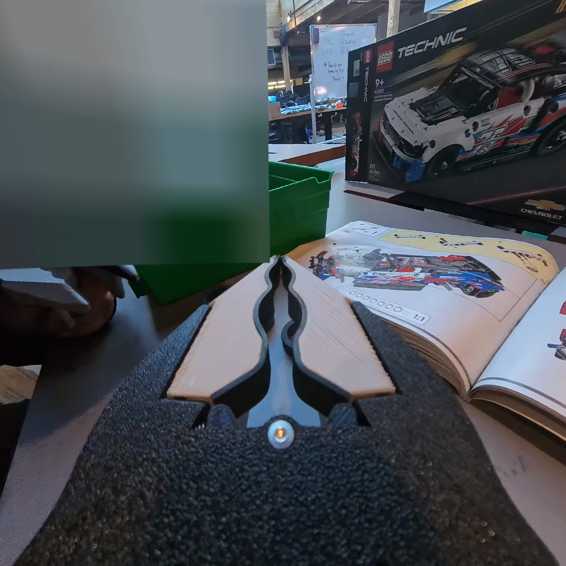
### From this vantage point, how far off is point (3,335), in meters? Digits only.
0.242

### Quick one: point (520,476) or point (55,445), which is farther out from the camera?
point (55,445)

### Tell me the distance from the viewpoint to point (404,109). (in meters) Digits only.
0.461

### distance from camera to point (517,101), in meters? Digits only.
0.324

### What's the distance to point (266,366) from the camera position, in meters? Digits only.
0.073

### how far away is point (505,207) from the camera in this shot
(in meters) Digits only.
0.375

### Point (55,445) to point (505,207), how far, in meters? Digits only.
0.610

